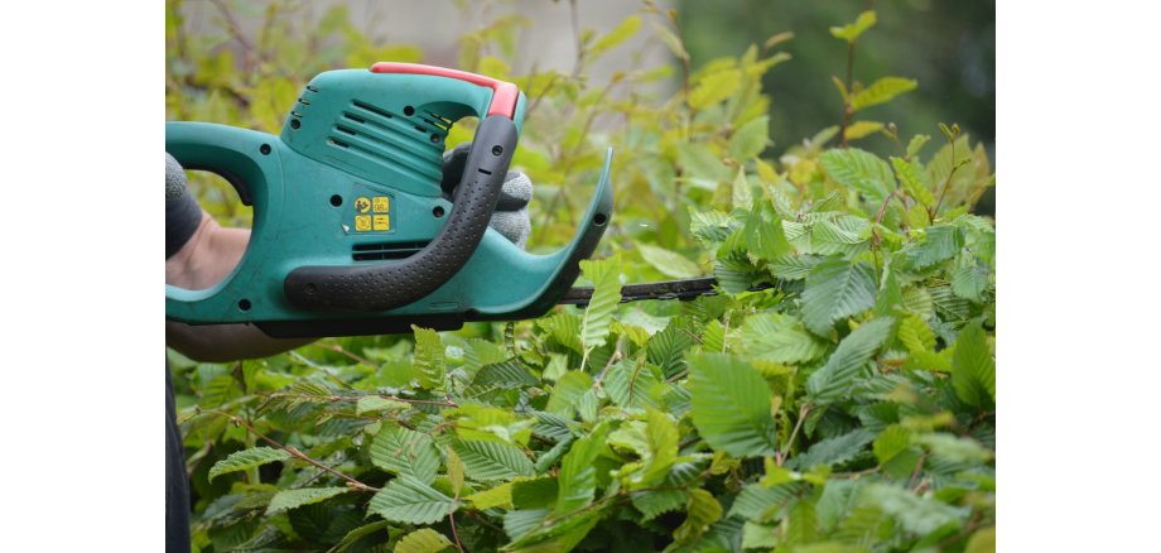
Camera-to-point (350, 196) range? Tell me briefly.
Roughly 1.39 m from the viewpoint.
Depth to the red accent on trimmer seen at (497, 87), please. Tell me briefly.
Roughly 1.39 m.
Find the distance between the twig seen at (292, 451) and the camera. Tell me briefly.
The twig seen at (292, 451) sits about 1.23 m away.
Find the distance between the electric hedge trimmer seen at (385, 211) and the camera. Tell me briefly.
Somewhere near 1.39 m.
